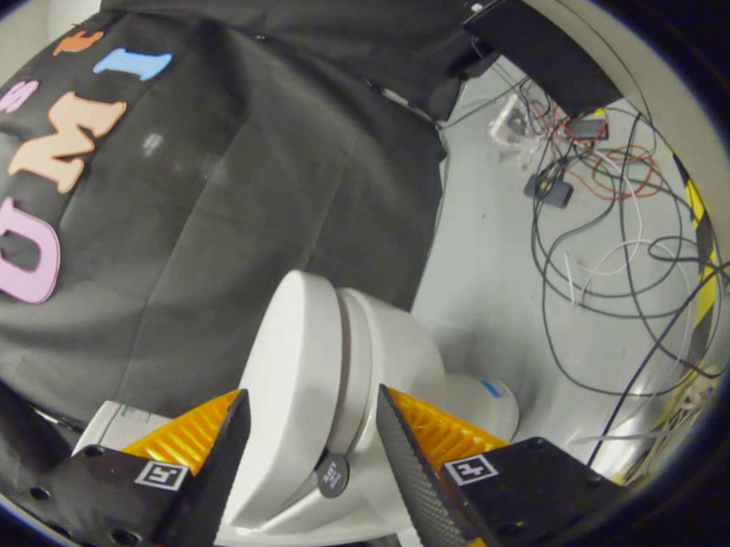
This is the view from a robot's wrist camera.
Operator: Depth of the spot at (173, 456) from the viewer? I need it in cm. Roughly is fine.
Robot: 6 centimetres or so.
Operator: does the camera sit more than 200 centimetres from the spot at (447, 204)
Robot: Nope.
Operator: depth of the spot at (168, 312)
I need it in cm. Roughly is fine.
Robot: About 61 centimetres from the camera.
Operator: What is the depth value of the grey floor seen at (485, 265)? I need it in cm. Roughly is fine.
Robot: Looks like 61 centimetres.
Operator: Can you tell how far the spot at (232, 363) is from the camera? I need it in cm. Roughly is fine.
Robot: I'd estimate 68 centimetres.
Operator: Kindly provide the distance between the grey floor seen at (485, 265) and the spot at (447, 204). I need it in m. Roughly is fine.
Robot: Somewhere around 0.33 metres.
